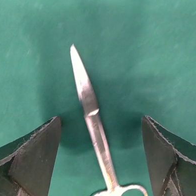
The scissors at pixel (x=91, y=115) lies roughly 8 mm from the fingertips.
